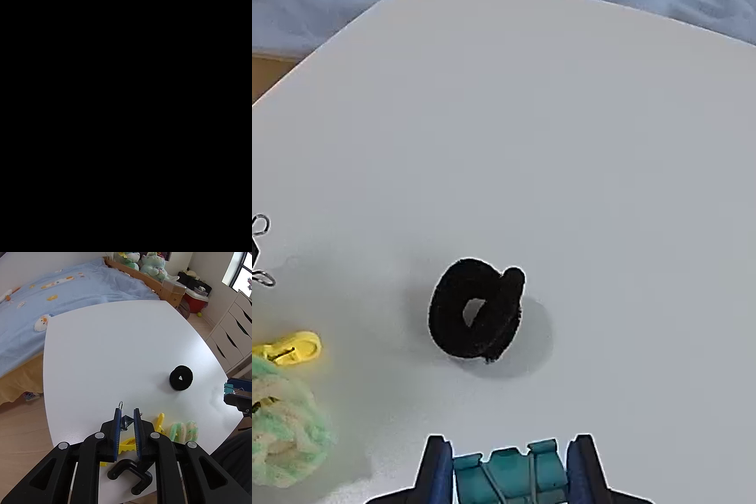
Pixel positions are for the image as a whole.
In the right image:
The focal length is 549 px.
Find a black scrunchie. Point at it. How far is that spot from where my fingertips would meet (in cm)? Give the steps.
Where the fingertips would meet: at (509, 469), depth ≈ 12.9 cm
Black scrunchie: at (477, 317), depth ≈ 18.2 cm
Forward = object depth - fingertip depth = 18.2 - 12.9 = 5.3 cm
Right of the fingertips ≈ -1.0 cm
Down from the fingertips ≈ -3.7 cm
Total distance = √(forward² + right² + down²) = √(5.3² + (-1.0)² + (-3.7)²) = 6.5 cm
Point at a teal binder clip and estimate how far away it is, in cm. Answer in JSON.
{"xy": [509, 482], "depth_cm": 11.8}
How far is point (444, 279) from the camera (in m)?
0.191
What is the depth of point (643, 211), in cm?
22.2
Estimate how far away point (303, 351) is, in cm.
19.1
